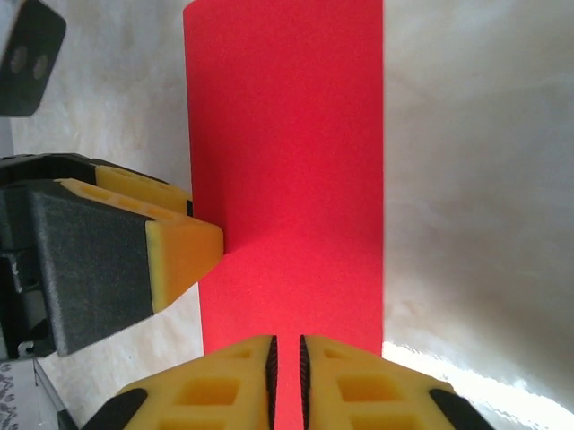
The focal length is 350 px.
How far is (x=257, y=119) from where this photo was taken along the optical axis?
0.15 meters

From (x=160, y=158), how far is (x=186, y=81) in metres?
0.05

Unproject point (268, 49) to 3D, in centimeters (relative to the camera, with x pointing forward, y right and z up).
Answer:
(14.4, -0.8, 6.9)

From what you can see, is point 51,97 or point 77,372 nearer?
point 51,97

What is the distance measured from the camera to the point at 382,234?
0.12 metres

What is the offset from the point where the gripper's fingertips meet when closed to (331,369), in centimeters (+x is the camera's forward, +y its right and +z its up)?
(-2.2, 0.8, 0.5)

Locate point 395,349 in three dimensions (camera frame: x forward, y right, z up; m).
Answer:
(0.118, 0.036, -0.044)

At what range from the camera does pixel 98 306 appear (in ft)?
0.40

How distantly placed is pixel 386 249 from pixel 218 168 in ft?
0.31

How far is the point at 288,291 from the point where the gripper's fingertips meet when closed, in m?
0.06

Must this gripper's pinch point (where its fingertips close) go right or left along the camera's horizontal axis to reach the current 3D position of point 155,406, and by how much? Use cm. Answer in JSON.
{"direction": "left", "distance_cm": 2.3}

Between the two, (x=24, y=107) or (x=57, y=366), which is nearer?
(x=24, y=107)

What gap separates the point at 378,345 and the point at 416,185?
5.7cm

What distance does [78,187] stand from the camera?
12.6cm

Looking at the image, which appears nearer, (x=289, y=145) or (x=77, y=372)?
(x=289, y=145)

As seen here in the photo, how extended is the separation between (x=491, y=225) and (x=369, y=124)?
4.8 cm

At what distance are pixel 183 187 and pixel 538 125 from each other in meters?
0.17

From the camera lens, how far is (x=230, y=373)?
0.233 feet

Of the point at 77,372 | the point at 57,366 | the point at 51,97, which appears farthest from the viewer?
the point at 57,366

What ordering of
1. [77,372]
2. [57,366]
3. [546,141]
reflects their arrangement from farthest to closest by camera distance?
[57,366]
[77,372]
[546,141]

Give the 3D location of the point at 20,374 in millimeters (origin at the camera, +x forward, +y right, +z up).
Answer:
(647, -495, -289)

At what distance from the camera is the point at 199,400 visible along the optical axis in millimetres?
70

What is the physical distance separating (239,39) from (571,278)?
147 millimetres

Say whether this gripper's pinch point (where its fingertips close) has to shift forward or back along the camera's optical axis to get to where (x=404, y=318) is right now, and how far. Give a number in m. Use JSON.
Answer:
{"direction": "forward", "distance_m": 0.021}

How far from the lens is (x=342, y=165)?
0.12 m

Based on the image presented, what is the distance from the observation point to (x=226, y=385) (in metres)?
0.07

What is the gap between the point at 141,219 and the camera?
0.392ft
